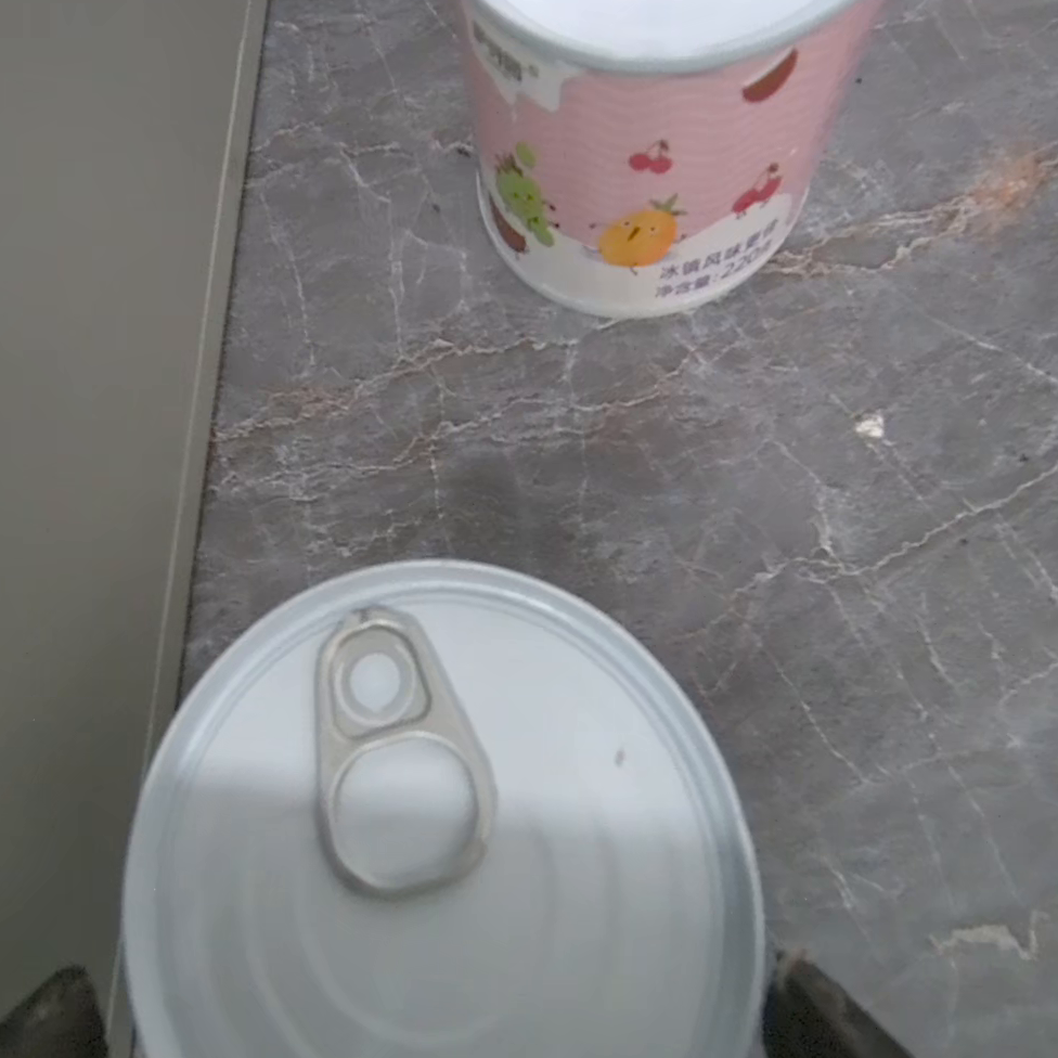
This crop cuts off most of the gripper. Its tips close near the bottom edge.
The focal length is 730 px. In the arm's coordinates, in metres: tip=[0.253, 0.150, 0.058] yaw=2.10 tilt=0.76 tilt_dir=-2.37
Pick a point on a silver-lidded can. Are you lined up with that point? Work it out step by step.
Silver-lidded can: at (434, 869)
Spot straight below the gripper: (423, 1012)
Offset right in the image ≈ 0.003 m
Offset up in the image ≈ 0.018 m
Image right, in the arm's axes = (cos(yaw), sin(yaw)) = (cos(2.10), sin(2.10)) = (-0.505, 0.863)
Image up, in the arm's axes = (-sin(yaw), cos(yaw)) = (-0.863, -0.505)
Move = offset right × image right + offset up × image up = 0.003 × (-0.505, 0.863) + 0.018 × (-0.863, -0.505) = (-0.017, -0.007) m
New position = tip + move = (0.253, 0.150) + (-0.017, -0.007) = (0.236, 0.143) m
Length of the move = √((-0.017)² + (-0.007)²) = 0.018 m
Lined up (within 0.02 m)? 0.018 < 0.02, so yes
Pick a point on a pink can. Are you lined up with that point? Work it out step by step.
Pink can: at (647, 160)
Spot straight below the gripper: (423, 1012)
Offset right in the image ≈ 0.037 m
Offset up in the image ≈ 0.121 m
Image right, in the arm's axes = (cos(yaw), sin(yaw)) = (cos(2.10), sin(2.10)) = (-0.505, 0.863)
Image up, in the arm's axes = (-sin(yaw), cos(yaw)) = (-0.863, -0.505)
Move = offset right × image right + offset up × image up = 0.037 × (-0.505, 0.863) + 0.121 × (-0.863, -0.505) = (-0.123, -0.029) m
New position = tip + move = (0.253, 0.150) + (-0.123, -0.029) = (0.130, 0.121) m
Length of the move = √((-0.123)² + (-0.029)²) = 0.126 m
Lined up (within 0.02 m)? 0.126 ≥ 0.02, so no
